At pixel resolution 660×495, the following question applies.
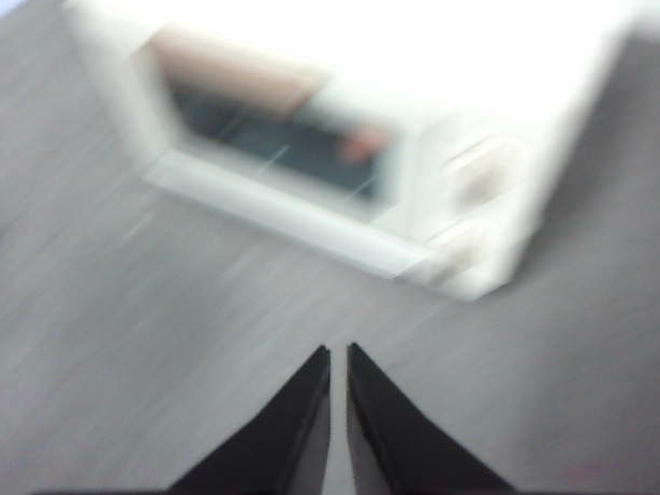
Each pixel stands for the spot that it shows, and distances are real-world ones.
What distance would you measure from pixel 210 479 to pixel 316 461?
31 millimetres

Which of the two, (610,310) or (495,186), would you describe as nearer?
(495,186)

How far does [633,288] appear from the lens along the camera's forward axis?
41.8 cm

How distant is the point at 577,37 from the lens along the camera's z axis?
289 mm

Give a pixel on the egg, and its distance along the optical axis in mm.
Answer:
(361, 144), 317 mm

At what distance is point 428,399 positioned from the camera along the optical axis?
377mm

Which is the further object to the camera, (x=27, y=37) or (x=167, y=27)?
(x=27, y=37)

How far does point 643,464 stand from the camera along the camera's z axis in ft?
1.109

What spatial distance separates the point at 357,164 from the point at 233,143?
11.1 centimetres

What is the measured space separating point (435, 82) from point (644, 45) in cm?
50.6

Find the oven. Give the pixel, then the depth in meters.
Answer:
(338, 149), 0.333 meters

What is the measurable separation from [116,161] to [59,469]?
1.097 feet

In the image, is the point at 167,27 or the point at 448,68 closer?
the point at 448,68

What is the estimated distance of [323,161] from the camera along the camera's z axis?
350 millimetres

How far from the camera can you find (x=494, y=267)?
1.189 feet

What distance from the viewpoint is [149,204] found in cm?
52.1

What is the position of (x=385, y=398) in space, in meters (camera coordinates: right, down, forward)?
(0.010, 0.028, 0.091)

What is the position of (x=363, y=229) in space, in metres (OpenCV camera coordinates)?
(0.027, -0.015, 0.390)

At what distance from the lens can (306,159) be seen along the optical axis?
357mm
